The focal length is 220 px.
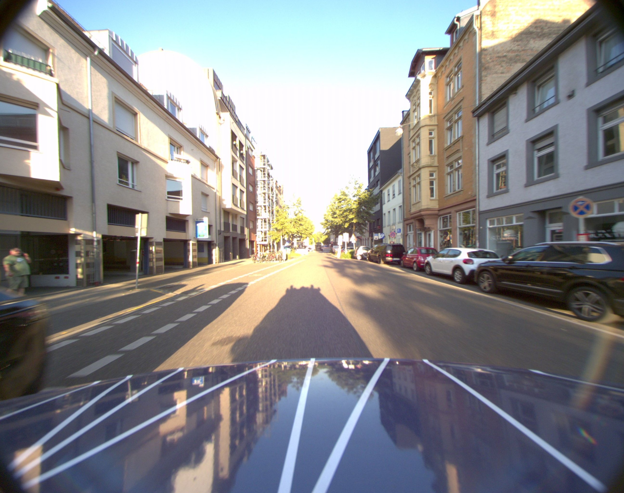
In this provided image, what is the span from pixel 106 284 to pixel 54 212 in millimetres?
3689

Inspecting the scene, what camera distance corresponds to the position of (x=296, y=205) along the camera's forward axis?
38.5 meters

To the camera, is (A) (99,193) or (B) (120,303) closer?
(B) (120,303)

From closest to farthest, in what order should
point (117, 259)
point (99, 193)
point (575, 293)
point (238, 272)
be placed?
1. point (575, 293)
2. point (99, 193)
3. point (238, 272)
4. point (117, 259)

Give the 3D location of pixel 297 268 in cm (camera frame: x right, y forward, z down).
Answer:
(-122, 1665, 148)

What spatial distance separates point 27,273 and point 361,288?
11307mm

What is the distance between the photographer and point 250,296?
7.74m

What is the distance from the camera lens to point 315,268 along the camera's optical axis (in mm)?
15932

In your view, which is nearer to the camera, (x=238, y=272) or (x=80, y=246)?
(x=80, y=246)

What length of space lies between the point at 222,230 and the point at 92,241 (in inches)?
533

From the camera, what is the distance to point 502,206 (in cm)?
1185

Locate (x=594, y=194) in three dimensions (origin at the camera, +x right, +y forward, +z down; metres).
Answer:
(10.12, 7.87, -1.96)

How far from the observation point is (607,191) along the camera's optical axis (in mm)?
7549

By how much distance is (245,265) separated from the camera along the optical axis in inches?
826

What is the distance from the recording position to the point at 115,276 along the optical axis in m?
13.0

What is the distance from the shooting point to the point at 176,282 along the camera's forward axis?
11699mm

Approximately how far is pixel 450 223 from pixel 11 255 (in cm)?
2273

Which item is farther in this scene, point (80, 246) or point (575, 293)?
point (80, 246)

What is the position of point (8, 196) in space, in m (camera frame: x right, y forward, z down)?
(-11.26, 8.10, -1.93)

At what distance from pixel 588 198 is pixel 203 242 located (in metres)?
24.8

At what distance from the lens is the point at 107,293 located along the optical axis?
891cm

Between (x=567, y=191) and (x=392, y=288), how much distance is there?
809cm

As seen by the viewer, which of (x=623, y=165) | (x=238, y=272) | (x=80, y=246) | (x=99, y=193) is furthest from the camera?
(x=238, y=272)
